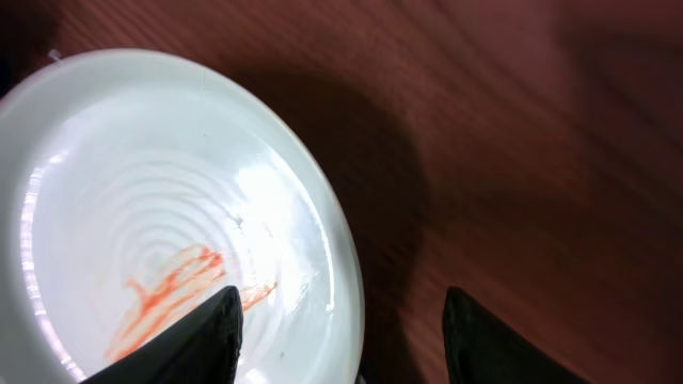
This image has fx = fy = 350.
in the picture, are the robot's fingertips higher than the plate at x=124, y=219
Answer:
No
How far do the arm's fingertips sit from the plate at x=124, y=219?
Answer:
Approximately 5.1 in
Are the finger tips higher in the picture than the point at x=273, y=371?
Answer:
Yes
